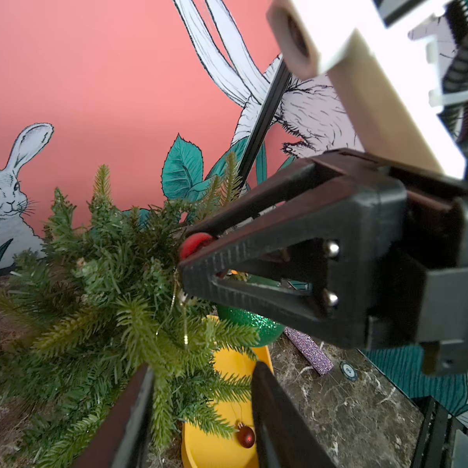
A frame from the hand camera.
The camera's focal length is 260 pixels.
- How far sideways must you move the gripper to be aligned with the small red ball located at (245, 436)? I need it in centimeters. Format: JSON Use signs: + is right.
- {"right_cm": 7.3}
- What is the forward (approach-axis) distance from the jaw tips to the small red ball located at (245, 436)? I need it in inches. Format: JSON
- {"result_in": 6.9}
